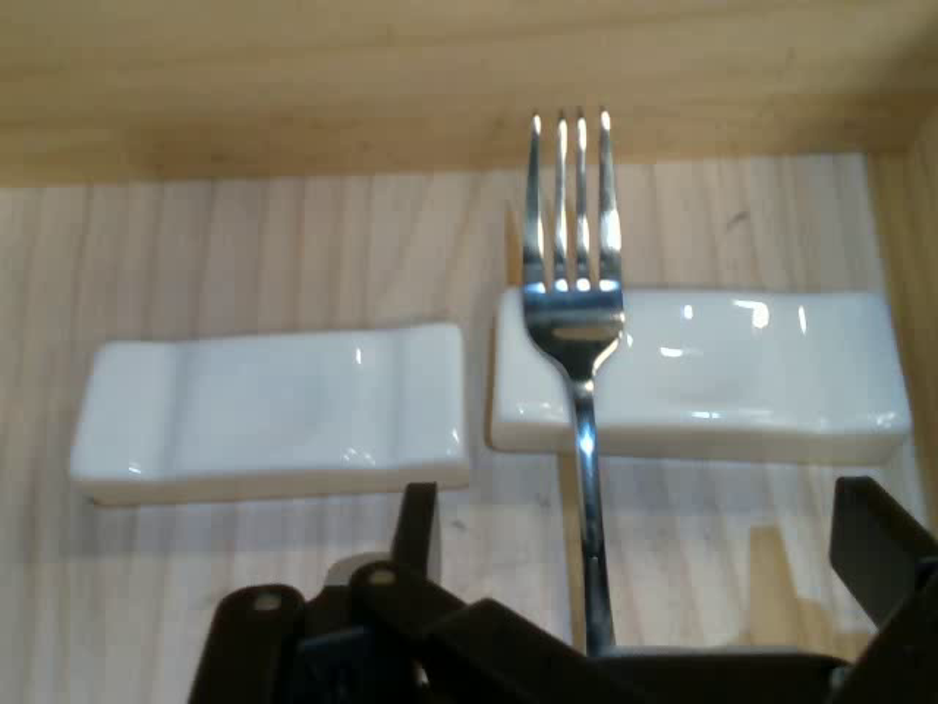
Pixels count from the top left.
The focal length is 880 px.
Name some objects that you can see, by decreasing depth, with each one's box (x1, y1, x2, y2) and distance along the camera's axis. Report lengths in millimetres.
- white ceramic chopstick rest: [70, 324, 469, 505], 239 mm
- silver metal fork: [522, 110, 624, 656], 235 mm
- white ceramic chopstick rest: [491, 290, 910, 465], 232 mm

